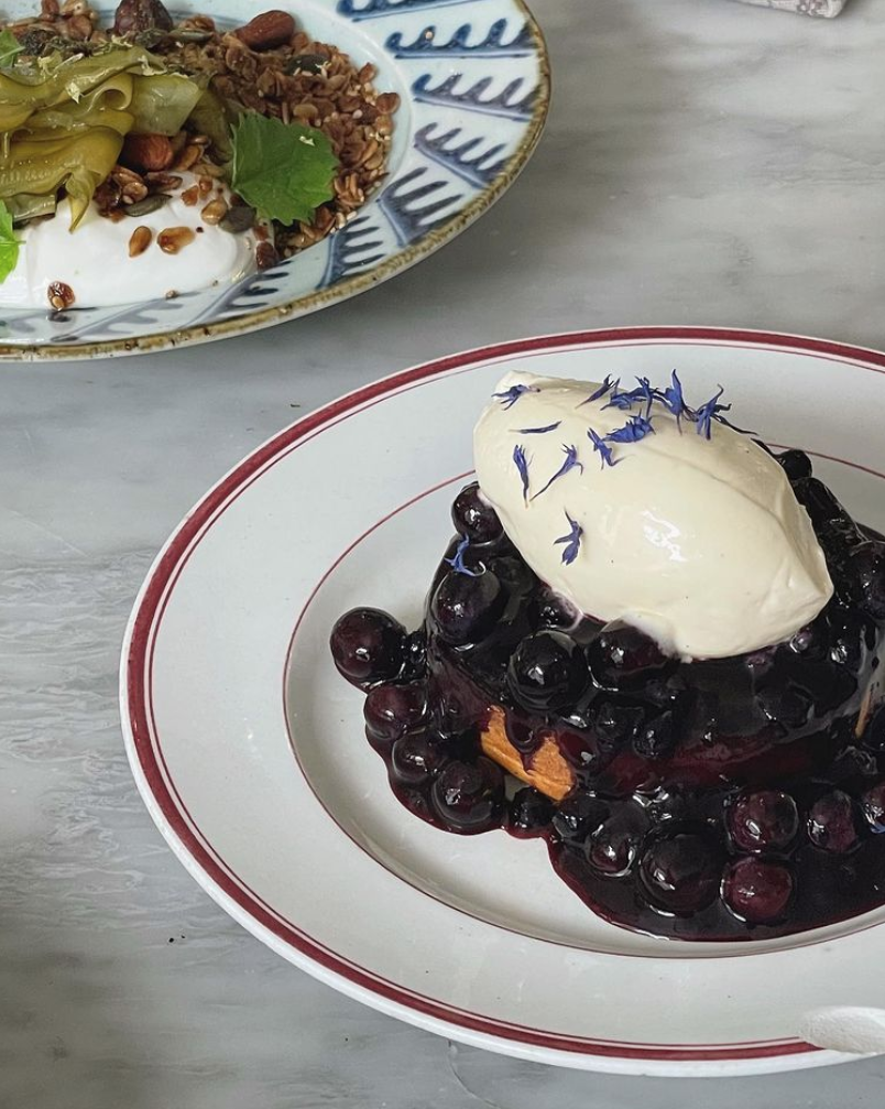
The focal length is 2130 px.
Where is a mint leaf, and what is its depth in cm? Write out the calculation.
Location: (282, 167)
Endpoints: (238, 124), (318, 204)
Size in pixels = √((318 - 238)² + (204 - 124)²) = 113 px
Physical size ≈ 2.6 cm
Depth = focal length · physical size / size in pixels = 2130 · 2.6 / 113 = 49.0 cm
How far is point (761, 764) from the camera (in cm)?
34.6
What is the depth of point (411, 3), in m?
0.545
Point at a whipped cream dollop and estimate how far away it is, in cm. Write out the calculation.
Location: (649, 519)
Endpoints: (480, 423), (817, 612)
Size in pixels = √((817 - 480)² + (612 - 423)²) = 386 px
Physical size ≈ 6.2 cm
Depth = focal length · physical size / size in pixels = 2130 · 6.2 / 386 = 34.2 cm
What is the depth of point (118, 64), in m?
0.471
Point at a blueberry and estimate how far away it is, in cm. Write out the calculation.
Location: (546, 672)
Endpoints: (524, 707), (568, 637)
Size in pixels = √((568 - 524)² + (707 - 637)²) = 83 px
Physical size ≈ 1.3 cm
Depth = focal length · physical size / size in pixels = 2130 · 1.3 / 83 = 33.4 cm
